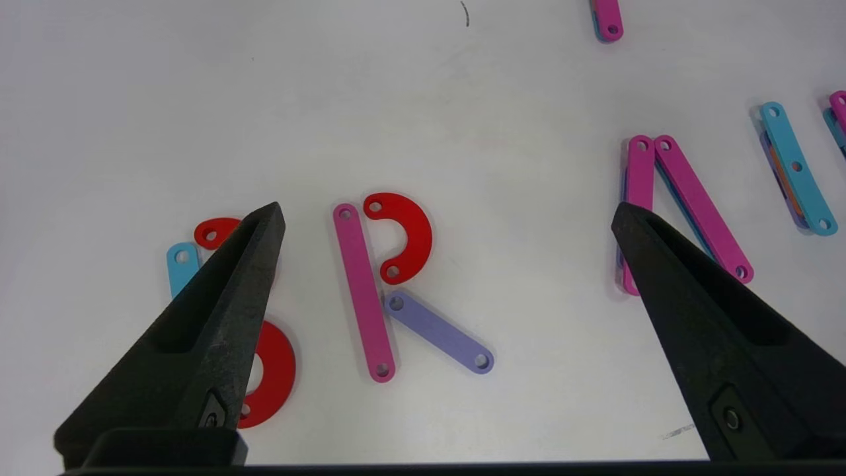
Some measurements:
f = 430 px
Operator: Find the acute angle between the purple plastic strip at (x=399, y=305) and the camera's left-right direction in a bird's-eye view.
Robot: 34°.
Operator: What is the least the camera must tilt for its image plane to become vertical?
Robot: 75°.
